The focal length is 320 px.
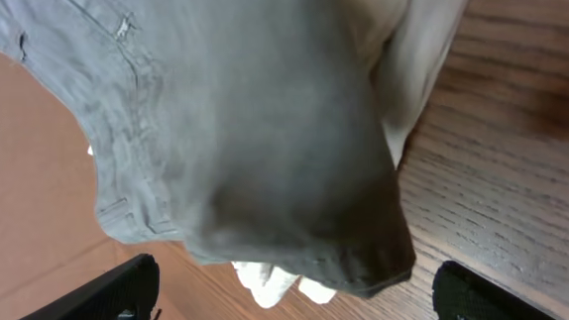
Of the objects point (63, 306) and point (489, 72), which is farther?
point (489, 72)

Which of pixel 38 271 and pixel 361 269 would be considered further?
pixel 38 271

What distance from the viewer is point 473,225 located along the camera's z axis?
0.449 ft

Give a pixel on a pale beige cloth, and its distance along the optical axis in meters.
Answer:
(415, 30), 0.120 meters

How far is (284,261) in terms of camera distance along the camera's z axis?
0.111 metres

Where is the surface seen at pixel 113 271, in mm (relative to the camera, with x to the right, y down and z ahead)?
(-42, 28, 81)

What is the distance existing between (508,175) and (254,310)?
236mm

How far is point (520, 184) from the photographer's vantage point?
0.121 meters

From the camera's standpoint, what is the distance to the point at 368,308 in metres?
0.192

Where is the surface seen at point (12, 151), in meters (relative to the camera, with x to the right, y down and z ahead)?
(-0.328, -0.011, 0.400)

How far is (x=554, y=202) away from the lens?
11.4cm

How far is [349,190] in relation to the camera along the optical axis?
10.0cm

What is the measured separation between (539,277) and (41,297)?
575 millimetres

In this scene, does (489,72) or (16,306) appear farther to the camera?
(16,306)

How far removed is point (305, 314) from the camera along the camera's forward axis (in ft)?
0.774

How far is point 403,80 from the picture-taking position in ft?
0.415

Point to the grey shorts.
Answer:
(258, 129)

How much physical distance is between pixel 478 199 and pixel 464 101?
0.042m

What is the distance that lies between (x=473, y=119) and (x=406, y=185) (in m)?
0.043
